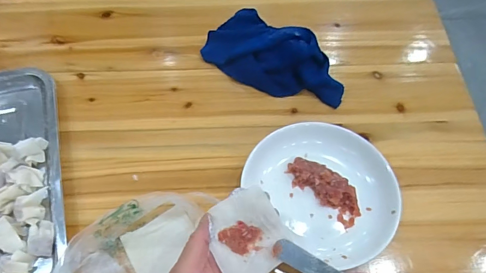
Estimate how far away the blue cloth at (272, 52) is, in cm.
49.6
